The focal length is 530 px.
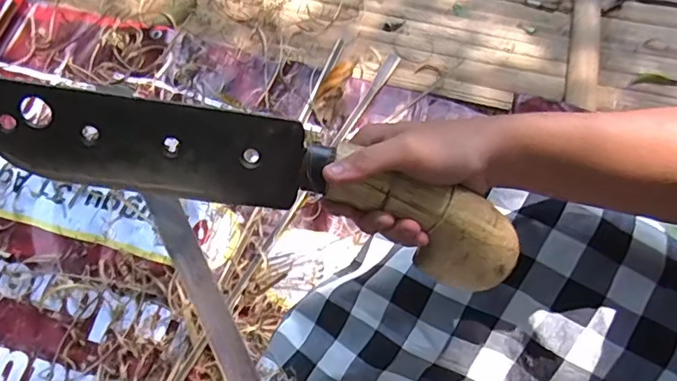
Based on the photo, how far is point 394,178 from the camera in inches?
13.67

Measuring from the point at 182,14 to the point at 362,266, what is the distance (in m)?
0.508

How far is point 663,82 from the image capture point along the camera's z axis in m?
0.766

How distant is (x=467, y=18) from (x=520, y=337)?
0.536m

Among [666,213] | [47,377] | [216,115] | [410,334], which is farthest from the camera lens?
[47,377]

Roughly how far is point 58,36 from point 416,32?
21.63 inches

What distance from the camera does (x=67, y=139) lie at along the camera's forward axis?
34.1 cm

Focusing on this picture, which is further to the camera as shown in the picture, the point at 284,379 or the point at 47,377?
the point at 47,377

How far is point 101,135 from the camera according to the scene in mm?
342

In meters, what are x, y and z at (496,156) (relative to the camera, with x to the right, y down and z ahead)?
(0.104, -0.022, 0.352)

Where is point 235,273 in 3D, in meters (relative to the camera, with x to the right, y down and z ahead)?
(-0.122, 0.098, 0.622)

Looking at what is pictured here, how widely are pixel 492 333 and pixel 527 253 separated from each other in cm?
7.6

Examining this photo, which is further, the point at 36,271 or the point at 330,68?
the point at 330,68

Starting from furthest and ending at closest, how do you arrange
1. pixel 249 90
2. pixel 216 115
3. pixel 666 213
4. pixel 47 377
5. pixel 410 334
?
pixel 249 90 → pixel 47 377 → pixel 410 334 → pixel 666 213 → pixel 216 115

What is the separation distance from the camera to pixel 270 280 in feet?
2.031

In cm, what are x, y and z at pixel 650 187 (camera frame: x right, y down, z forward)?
(21.1, -0.2, 36.6)

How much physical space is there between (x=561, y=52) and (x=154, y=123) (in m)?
0.656

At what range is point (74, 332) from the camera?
1.974 feet

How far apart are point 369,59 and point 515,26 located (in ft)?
0.760

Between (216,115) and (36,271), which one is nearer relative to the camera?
(216,115)

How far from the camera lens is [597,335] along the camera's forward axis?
0.421m

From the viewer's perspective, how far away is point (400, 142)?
0.332 m

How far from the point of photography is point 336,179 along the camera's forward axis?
1.080 ft
